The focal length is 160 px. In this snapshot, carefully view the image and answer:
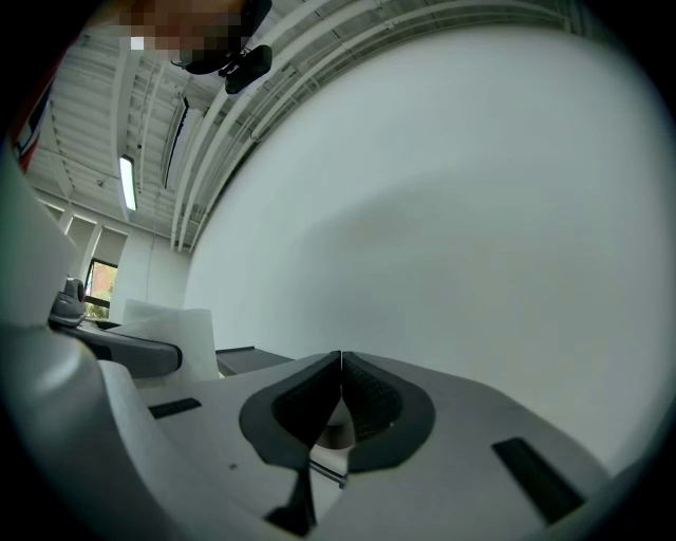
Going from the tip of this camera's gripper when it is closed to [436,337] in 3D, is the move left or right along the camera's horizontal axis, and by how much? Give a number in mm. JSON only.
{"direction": "right", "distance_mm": 98}

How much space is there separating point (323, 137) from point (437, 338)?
1.768ft

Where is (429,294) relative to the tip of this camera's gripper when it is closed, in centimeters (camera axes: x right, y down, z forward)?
(9.6, -3.0, 4.0)

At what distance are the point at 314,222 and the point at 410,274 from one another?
199 mm

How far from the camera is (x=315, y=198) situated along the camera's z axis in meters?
0.310

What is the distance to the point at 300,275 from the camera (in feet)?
0.888

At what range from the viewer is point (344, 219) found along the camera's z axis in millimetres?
243

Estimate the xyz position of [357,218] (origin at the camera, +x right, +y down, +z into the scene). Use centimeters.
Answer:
(2.5, -7.9, 22.7)

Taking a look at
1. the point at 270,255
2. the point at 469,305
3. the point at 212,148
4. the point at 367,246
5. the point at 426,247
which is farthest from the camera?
the point at 212,148

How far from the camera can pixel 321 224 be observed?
27.3cm

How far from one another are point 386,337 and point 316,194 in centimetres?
29.2

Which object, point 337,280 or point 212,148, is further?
point 212,148

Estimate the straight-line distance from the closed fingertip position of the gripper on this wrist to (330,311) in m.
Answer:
0.105

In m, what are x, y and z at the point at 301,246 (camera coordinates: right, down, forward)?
(-0.072, -0.046, 0.291)

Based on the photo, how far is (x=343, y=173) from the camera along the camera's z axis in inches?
10.89

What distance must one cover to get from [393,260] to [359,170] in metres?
0.183

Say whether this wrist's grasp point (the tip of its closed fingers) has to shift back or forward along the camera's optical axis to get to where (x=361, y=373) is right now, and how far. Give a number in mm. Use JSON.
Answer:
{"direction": "back", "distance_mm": 26}

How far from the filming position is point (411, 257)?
0.167 meters

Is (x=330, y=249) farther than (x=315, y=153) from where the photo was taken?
No

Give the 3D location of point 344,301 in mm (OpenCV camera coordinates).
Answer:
(6, 39, 203)

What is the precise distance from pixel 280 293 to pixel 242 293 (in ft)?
0.670

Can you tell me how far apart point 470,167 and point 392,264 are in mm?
161

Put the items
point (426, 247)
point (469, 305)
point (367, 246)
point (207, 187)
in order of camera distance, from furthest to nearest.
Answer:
1. point (207, 187)
2. point (367, 246)
3. point (426, 247)
4. point (469, 305)

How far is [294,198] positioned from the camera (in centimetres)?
36.8

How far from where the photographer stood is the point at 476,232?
13.1 centimetres

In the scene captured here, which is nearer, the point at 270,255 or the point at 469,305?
the point at 469,305

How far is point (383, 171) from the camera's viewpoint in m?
0.220
